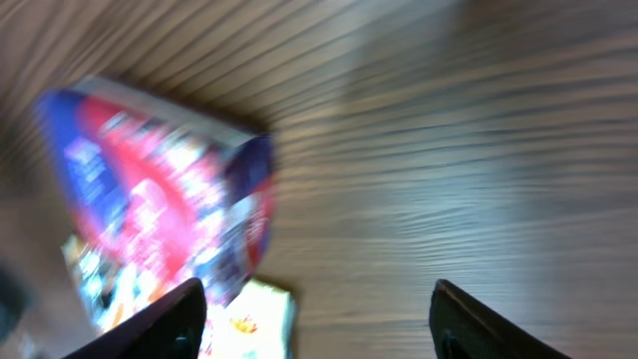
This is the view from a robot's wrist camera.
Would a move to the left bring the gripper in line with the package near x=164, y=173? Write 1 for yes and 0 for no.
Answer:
1
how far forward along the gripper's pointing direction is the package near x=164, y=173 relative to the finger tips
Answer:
0.073 m
